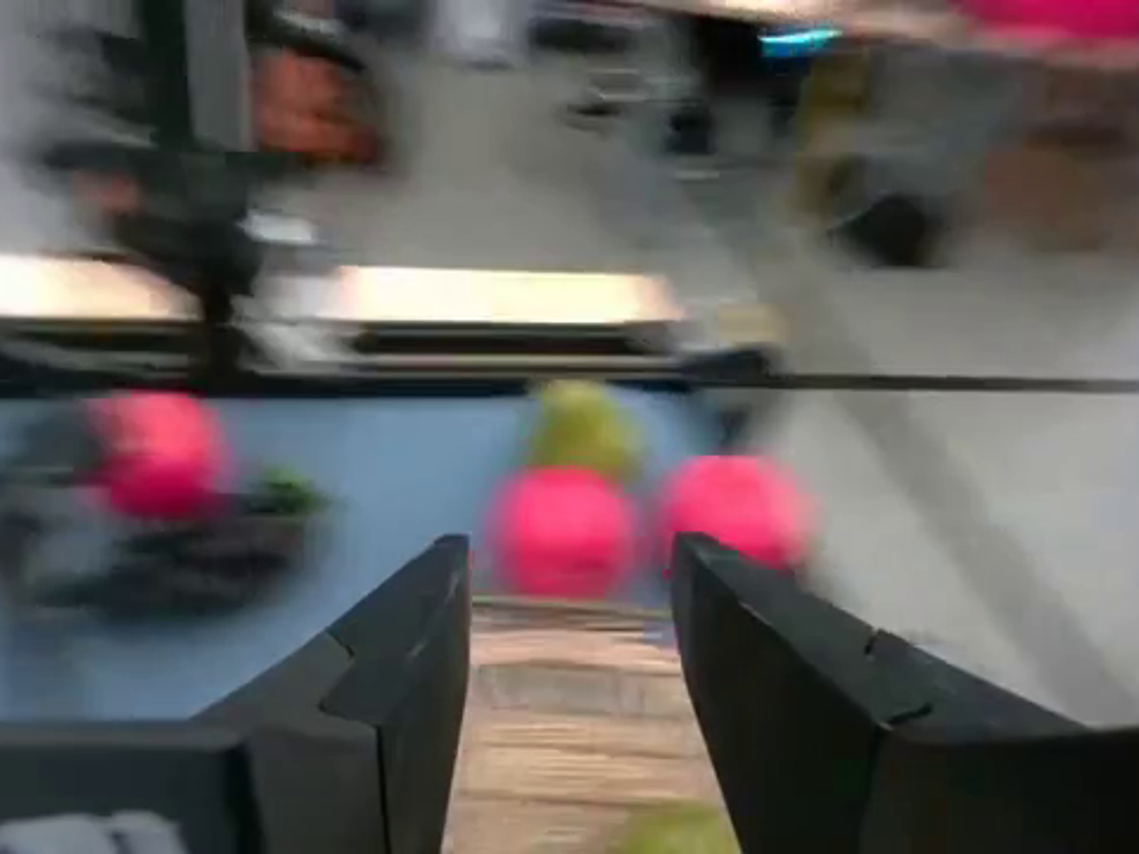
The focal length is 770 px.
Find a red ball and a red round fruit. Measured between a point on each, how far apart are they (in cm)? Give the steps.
Red ball: at (563, 525), depth ≈ 40.6 cm
Red round fruit: at (162, 428), depth ≈ 42.4 cm
Gap across the image ≈ 22.6 cm
Depth gap = 42.4 - 40.6 = 1.8 cm
Total distance = √(gap across the image² + depth gap²) = √(22.6² + 1.8²) = 22.7 cm
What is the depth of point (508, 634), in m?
0.42
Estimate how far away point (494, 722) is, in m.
0.38
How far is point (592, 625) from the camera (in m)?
0.43
